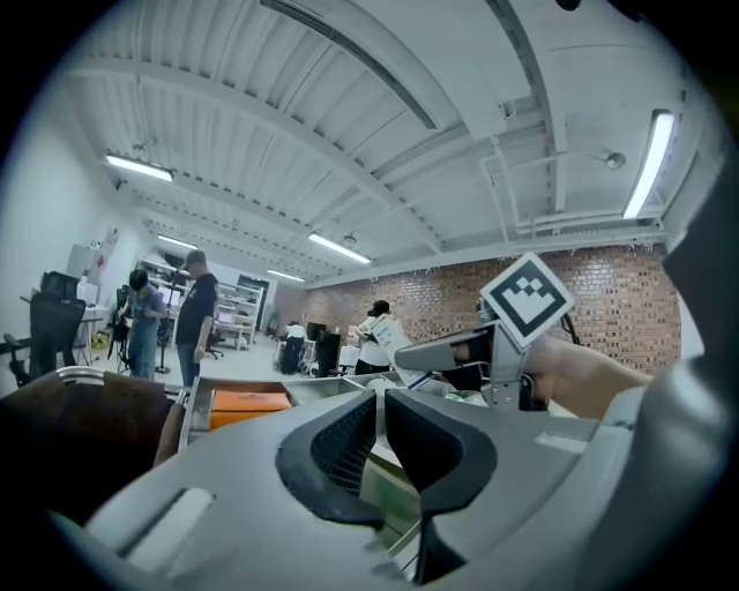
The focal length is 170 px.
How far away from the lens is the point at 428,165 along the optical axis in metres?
1.464

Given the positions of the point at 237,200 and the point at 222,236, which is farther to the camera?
the point at 222,236

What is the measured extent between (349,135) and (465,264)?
7.490ft

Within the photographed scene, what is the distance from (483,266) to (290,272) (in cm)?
461.6

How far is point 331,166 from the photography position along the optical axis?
4.680 feet

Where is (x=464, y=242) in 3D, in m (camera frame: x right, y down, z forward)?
(1.515, -0.860, 2.573)

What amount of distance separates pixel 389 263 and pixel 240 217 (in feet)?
10.092

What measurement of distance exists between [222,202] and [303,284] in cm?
320.2

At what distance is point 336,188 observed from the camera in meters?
1.964

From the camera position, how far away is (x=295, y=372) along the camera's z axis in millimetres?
3494

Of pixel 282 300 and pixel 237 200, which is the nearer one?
pixel 237 200

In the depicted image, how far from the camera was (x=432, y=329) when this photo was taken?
2648mm

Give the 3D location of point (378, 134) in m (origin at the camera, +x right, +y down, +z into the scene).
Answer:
(0.059, -1.438, 1.220)

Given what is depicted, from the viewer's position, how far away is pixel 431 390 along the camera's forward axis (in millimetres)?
683

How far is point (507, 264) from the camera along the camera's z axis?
2.031m

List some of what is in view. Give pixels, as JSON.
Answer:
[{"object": "box", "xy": [393, 338]}]

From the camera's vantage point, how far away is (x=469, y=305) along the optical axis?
7.608ft

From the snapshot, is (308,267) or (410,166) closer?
(410,166)
